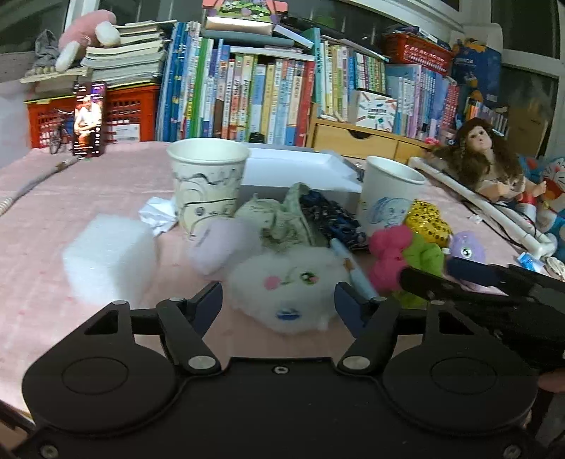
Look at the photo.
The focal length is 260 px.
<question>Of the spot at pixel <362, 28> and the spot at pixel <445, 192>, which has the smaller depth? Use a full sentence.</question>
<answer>Of the spot at pixel <362, 28> and the spot at pixel <445, 192>, the shallower in depth is the spot at pixel <445, 192>.</answer>
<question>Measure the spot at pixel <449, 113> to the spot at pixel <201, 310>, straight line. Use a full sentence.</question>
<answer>The estimated distance from the spot at pixel <201, 310> to the spot at pixel <449, 113> is 35 in.</answer>
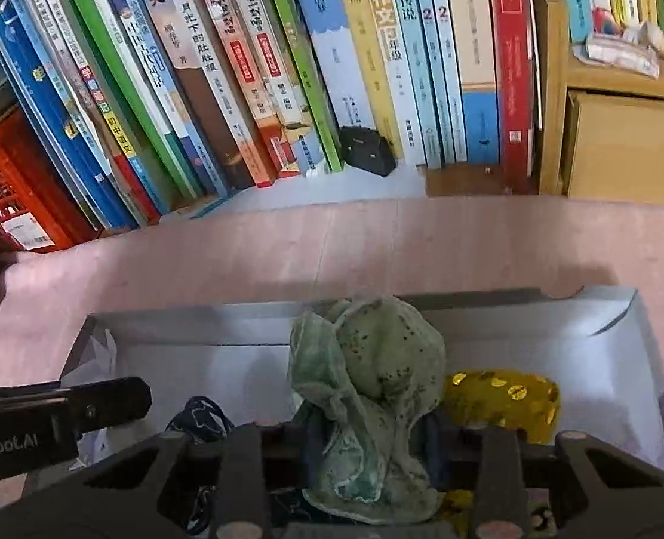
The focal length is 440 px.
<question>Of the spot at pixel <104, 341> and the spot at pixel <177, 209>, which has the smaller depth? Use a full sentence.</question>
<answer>Of the spot at pixel <104, 341> and the spot at pixel <177, 209>, the shallower in depth is the spot at pixel <104, 341>.</answer>
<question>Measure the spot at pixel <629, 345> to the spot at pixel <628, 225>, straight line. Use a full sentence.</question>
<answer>The estimated distance from the spot at pixel <628, 225> to the spot at pixel <629, 345> is 4 in.</answer>
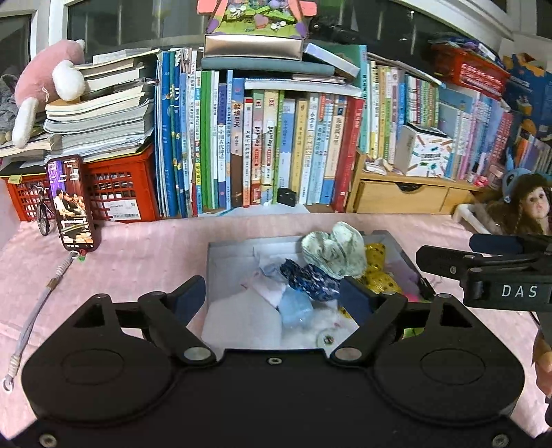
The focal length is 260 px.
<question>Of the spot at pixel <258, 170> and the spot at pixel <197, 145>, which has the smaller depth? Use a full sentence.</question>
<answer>Of the spot at pixel <258, 170> and the spot at pixel <197, 145>, the shallower in depth is the spot at pixel <197, 145>.</answer>
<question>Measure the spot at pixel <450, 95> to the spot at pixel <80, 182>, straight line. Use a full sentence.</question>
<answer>The estimated distance from the spot at pixel <80, 182> to the spot at pixel <450, 95> is 30 in.</answer>
